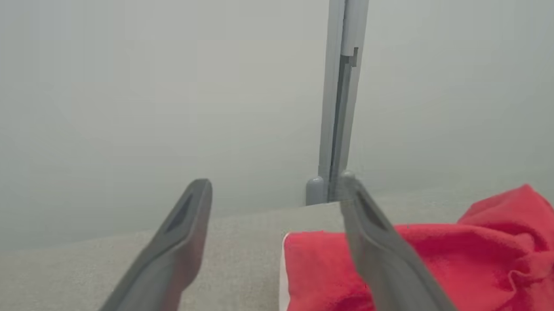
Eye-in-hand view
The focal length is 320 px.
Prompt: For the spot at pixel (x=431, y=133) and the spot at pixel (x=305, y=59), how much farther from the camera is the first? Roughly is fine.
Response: Approx. 6 inches

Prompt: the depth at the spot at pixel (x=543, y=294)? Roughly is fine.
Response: Approx. 5 inches

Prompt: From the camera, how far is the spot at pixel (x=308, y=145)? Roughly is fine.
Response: Approx. 24 inches

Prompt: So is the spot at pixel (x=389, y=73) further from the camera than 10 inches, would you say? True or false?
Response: True

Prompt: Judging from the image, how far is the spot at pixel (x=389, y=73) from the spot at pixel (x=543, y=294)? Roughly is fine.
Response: Approx. 21 inches

